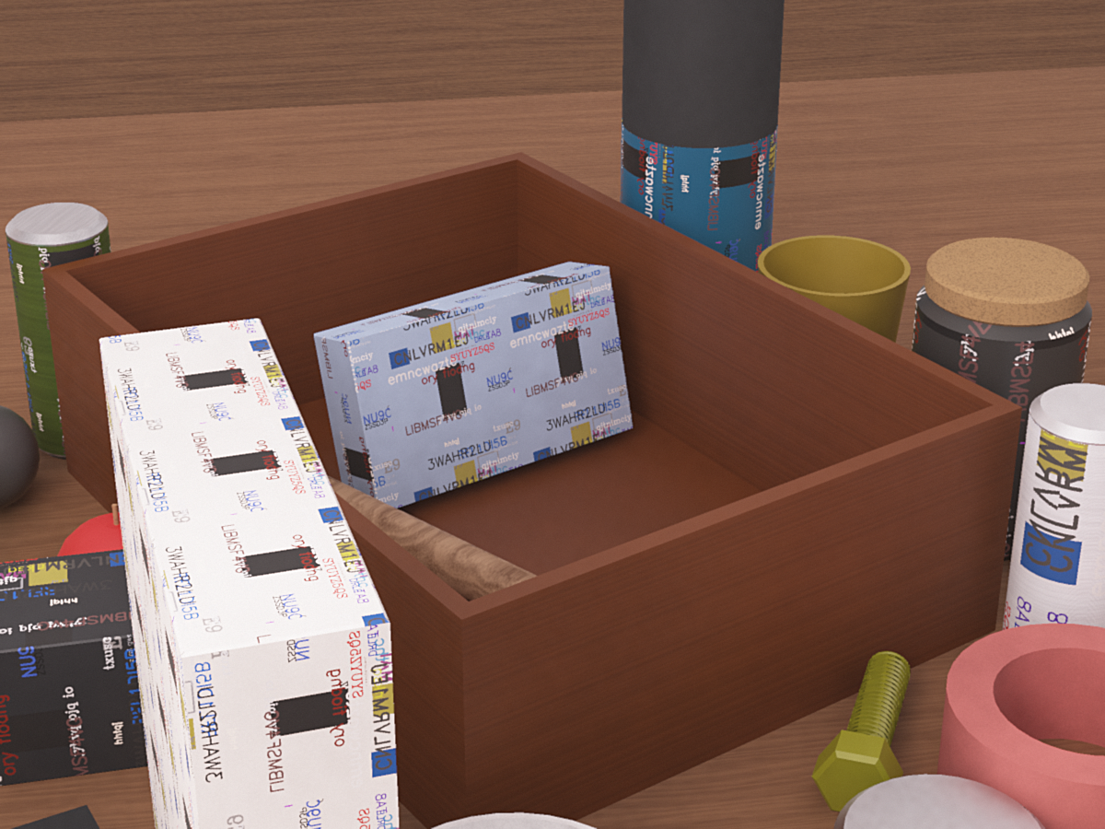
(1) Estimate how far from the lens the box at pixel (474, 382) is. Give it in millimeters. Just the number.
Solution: 1067
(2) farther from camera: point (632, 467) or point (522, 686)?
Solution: point (632, 467)
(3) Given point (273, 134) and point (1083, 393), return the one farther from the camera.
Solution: point (273, 134)
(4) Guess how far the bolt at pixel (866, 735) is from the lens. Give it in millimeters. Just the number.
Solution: 849
